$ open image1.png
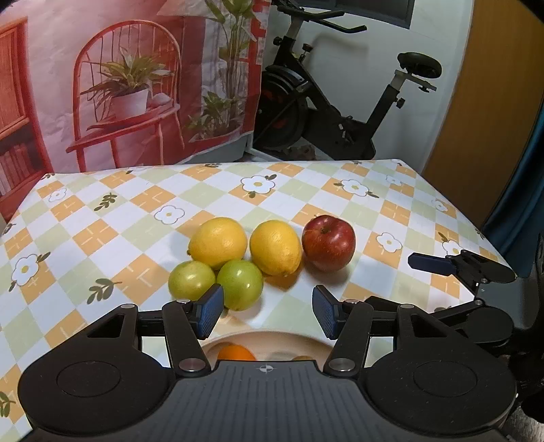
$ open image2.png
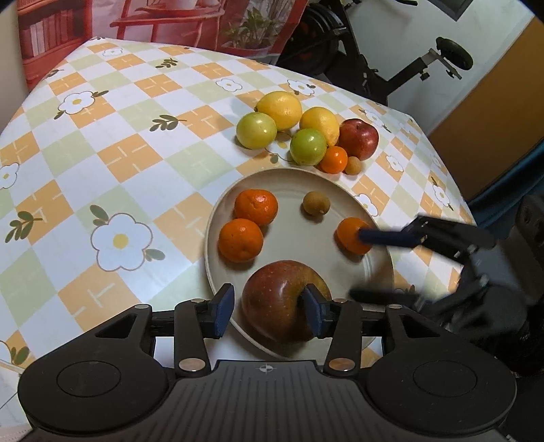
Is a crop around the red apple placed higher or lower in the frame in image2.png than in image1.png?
higher
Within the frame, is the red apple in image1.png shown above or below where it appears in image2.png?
below
